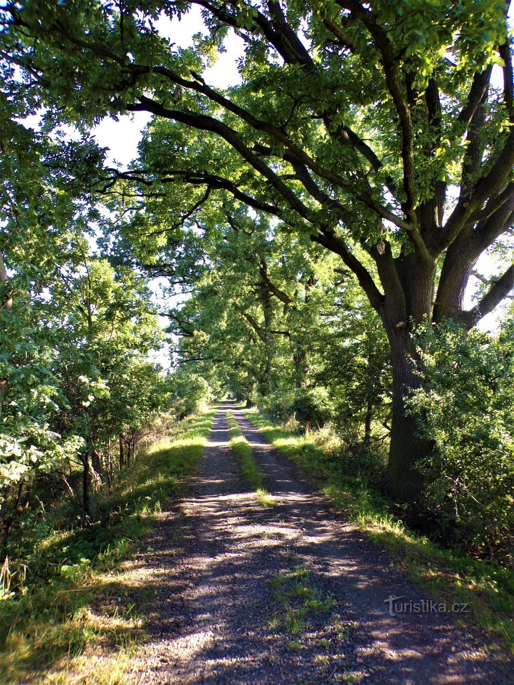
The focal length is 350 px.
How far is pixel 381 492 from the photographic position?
766 cm

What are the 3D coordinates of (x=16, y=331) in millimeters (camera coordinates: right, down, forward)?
(-2447, -111, 3553)

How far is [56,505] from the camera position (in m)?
7.99

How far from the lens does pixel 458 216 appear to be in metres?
6.89

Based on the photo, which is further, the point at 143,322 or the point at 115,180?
the point at 143,322

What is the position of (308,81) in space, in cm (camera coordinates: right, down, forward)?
(78, -400, 534)

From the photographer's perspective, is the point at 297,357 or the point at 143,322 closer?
the point at 143,322

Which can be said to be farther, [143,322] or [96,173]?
[143,322]

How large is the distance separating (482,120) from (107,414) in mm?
10271

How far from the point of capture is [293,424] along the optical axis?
57.0ft

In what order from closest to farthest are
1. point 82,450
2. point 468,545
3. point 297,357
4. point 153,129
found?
point 468,545 < point 82,450 < point 153,129 < point 297,357

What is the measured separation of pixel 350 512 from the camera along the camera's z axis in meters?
6.58

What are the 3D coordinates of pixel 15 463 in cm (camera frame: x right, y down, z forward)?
(-258, 130, 373)

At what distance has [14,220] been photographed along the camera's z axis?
157 inches

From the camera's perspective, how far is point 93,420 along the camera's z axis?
8195 mm

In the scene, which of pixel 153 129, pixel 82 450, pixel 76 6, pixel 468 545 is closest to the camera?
pixel 76 6

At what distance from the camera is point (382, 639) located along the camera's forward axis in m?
3.35

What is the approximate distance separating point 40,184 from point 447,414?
22.7ft

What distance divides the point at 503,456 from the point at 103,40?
7.86 metres

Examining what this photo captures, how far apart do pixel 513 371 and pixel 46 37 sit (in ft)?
23.0

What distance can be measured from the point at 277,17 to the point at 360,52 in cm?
278

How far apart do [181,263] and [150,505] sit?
14.4m

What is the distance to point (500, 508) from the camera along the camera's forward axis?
4.77 m
